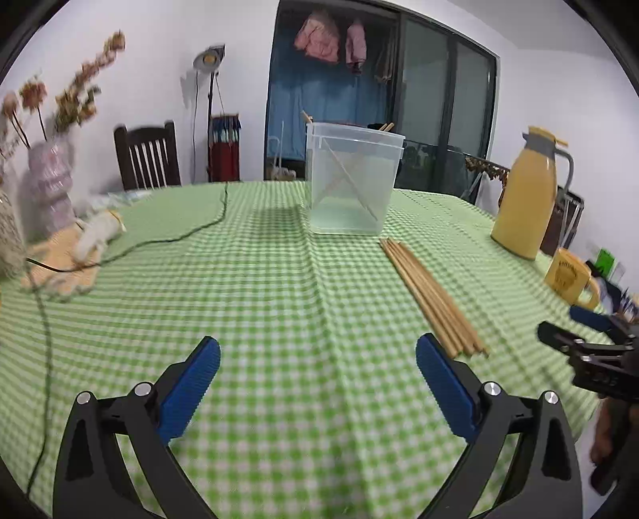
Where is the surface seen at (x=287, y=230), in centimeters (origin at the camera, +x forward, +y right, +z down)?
(39.2, -4.7, -6.2)

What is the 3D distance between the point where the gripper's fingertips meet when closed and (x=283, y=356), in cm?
7.4

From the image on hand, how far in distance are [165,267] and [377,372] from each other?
0.277m

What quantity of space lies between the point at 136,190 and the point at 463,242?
0.877 meters

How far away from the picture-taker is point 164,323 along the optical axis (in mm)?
200

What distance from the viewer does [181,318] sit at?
0.209 metres

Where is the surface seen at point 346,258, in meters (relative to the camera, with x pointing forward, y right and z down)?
(0.334, 0.040, -0.015)

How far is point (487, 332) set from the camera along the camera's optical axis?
0.223m

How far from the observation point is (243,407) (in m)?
0.146

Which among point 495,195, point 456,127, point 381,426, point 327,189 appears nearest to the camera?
point 381,426

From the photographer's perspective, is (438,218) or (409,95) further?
(409,95)

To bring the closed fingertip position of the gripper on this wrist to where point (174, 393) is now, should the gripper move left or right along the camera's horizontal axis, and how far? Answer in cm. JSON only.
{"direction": "left", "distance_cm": 4.7}

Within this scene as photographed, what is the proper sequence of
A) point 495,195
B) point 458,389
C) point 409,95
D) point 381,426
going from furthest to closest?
point 495,195
point 409,95
point 381,426
point 458,389

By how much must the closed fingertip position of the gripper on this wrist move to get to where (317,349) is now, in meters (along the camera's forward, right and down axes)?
(0.069, 0.001, 0.033)

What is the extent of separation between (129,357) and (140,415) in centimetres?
16.0

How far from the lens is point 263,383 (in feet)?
0.543

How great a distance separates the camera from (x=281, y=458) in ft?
0.385

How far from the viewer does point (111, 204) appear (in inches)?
17.69

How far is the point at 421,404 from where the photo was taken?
0.155m

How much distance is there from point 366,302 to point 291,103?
3.147 meters

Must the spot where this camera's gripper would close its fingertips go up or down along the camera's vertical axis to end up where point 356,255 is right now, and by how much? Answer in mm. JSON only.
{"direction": "up", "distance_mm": 54}

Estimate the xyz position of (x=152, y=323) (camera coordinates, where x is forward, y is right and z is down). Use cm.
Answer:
(19.6, -16.0, 5.3)

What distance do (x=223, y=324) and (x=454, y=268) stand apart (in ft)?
1.083

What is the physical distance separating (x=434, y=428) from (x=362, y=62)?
3.025m

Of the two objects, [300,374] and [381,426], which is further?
[300,374]

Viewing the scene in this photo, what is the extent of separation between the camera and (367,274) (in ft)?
0.997

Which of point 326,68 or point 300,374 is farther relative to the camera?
point 326,68
